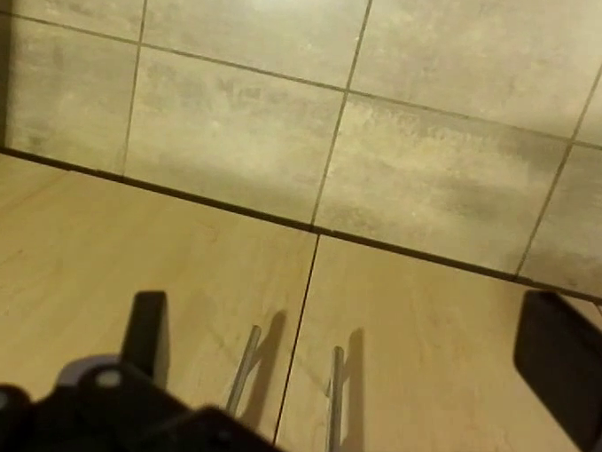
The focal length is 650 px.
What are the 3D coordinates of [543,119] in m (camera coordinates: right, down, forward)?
(0.363, -0.161, 1.047)

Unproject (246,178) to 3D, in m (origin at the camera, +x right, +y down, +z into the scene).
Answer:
(-0.095, -0.081, 1.125)

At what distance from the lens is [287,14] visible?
40.58 inches

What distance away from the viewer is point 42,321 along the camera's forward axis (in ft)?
2.084

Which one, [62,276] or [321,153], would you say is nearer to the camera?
[62,276]

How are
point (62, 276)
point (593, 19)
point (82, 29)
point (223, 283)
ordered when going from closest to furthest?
1. point (62, 276)
2. point (223, 283)
3. point (593, 19)
4. point (82, 29)

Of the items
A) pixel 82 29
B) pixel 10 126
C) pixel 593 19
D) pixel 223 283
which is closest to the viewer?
pixel 223 283

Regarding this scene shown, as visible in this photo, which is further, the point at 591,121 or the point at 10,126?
the point at 10,126

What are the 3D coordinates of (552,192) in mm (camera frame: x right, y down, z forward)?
(392, -52, 1083)

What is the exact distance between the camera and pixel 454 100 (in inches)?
41.36

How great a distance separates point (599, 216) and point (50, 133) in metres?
0.928

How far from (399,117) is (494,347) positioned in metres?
0.412

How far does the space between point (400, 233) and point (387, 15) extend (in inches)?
13.80

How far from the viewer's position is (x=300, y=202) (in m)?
1.130

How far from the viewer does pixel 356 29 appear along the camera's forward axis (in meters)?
1.029

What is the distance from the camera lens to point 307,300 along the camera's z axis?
0.816 metres

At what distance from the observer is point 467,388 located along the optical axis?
71.8 cm

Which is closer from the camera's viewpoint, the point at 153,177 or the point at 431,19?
the point at 431,19

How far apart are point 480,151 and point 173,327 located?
24.05 inches

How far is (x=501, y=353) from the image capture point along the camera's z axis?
807 millimetres

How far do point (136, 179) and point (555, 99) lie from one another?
0.689 m

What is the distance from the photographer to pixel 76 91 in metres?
1.103

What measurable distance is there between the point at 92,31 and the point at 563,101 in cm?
75.1
